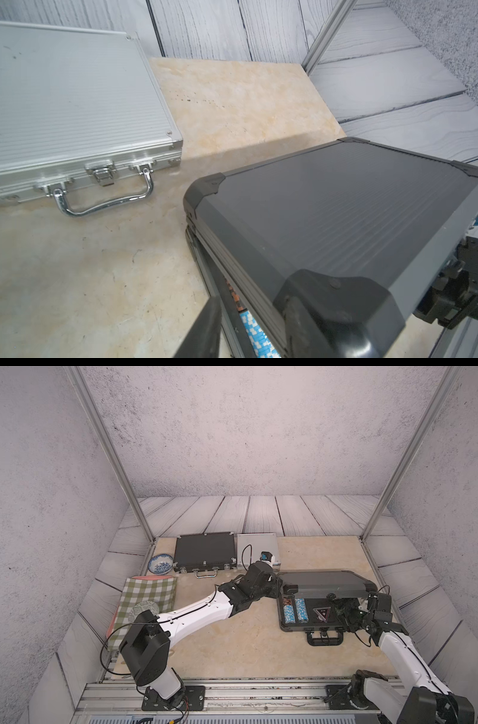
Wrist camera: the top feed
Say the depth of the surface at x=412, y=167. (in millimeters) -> 232 mm
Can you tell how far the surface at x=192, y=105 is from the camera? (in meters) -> 0.392 m
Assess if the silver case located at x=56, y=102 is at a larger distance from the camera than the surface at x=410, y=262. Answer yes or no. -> yes
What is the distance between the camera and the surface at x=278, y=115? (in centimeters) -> 48.0 cm
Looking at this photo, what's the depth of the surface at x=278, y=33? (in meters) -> 0.550 m
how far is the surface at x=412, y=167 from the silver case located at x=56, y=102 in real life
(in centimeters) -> 42.1 cm
